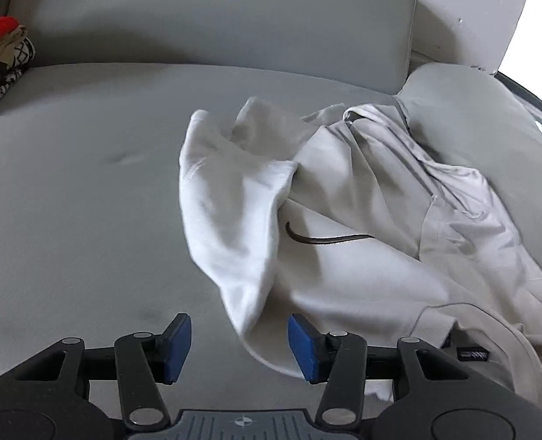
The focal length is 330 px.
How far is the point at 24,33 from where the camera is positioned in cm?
39.4

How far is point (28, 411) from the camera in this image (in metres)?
0.047

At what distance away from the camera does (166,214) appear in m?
0.241

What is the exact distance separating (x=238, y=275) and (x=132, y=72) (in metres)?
0.409

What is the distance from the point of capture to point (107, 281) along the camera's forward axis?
0.607 ft

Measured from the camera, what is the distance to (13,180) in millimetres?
237

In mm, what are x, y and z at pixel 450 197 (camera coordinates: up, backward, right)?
(29, -352, 213)

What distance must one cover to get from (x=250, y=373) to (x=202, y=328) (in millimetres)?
38

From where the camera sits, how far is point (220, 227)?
0.210m

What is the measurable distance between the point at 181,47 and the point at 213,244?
461mm

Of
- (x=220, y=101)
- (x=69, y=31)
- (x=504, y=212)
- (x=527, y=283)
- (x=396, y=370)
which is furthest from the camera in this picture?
(x=69, y=31)

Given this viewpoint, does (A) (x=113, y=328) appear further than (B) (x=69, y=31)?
No

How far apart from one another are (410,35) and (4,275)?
2.298 feet

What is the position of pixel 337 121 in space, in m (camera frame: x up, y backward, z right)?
(0.127, -0.407, 0.087)

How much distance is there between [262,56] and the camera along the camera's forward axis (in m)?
0.529

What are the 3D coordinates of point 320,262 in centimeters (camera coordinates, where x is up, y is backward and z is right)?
(-2.6, -20.4, 3.1)

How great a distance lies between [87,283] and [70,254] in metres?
0.030

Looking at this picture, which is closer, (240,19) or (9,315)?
(9,315)

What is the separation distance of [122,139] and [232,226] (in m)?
0.182

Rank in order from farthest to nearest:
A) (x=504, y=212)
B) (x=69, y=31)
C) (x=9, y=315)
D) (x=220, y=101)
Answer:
(x=69, y=31), (x=220, y=101), (x=504, y=212), (x=9, y=315)

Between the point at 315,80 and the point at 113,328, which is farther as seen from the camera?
the point at 315,80

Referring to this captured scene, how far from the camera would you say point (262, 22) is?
506 millimetres

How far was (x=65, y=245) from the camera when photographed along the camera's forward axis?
7.77 inches
